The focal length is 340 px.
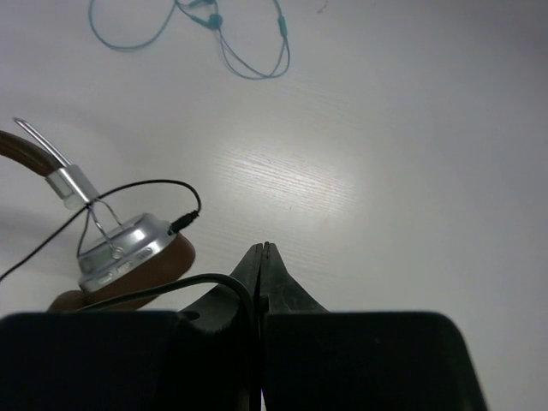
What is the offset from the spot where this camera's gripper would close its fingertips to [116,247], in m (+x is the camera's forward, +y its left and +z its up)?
(0.061, 0.094, -0.005)

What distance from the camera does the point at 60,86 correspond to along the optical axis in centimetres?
36.0

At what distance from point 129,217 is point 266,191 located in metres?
0.152

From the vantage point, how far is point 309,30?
43.4 centimetres

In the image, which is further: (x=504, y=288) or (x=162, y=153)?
(x=504, y=288)

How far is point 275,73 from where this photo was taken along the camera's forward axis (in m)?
0.416

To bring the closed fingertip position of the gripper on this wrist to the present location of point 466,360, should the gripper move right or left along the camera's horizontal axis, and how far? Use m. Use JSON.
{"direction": "right", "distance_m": 0.023}

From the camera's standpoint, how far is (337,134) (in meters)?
0.423

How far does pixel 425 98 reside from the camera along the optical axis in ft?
1.505

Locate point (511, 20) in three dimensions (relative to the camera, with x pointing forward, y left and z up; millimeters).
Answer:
(512, -361, 287)

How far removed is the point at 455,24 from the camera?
19.21 inches

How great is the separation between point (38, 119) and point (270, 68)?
10.36 inches

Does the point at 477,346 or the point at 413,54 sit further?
the point at 413,54

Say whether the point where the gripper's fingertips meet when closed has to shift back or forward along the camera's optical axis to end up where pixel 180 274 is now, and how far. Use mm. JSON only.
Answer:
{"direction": "forward", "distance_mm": 83}

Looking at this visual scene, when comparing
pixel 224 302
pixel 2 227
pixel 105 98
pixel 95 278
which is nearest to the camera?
pixel 224 302

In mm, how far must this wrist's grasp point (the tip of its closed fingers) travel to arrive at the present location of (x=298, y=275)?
247

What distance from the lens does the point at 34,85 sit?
0.355m

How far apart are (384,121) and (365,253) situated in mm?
175

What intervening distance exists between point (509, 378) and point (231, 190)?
1.390 ft

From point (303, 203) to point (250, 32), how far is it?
221mm

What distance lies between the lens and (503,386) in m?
0.423

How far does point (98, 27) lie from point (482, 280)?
0.561 metres

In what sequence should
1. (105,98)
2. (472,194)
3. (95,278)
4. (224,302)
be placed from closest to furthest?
1. (224,302)
2. (95,278)
3. (105,98)
4. (472,194)

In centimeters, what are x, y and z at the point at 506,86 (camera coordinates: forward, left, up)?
(49.3, -34.0, 17.8)

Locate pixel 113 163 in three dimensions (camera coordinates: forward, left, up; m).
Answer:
(0.361, 0.174, 0.047)

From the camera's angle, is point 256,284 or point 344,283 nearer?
point 256,284

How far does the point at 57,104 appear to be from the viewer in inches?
14.05
